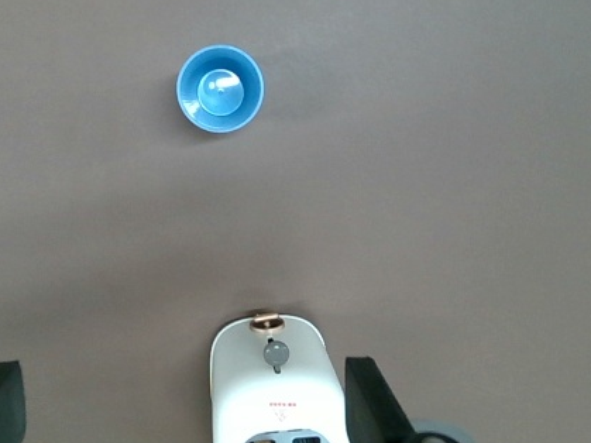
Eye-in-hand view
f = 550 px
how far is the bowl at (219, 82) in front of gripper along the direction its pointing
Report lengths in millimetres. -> 428 millimetres
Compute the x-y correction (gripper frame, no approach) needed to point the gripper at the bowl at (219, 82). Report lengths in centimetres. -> right: 1.3 centimetres, then up: 10.3 centimetres
